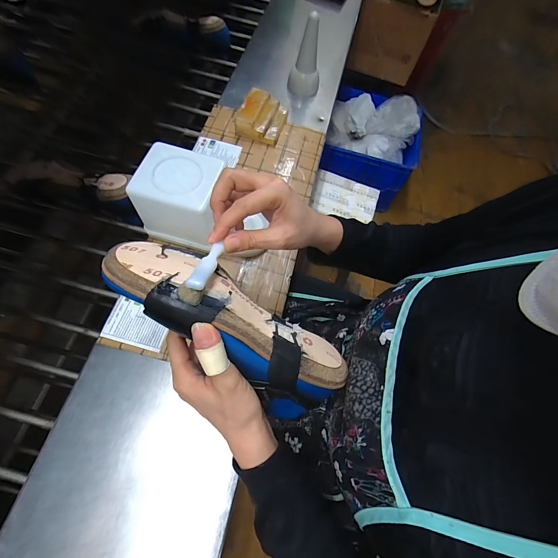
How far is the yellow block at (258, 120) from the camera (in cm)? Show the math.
Edge pixels: (267, 92), (246, 139)
True size ≈ 9.9 cm
Apparent size = √((267 − 246)² + (139 − 92)²) = 51 px
Focal length ≈ 290 px
Distance from the camera = focal length × true size / apparent size = 290 × 9.9 / 51 = 56.3 cm
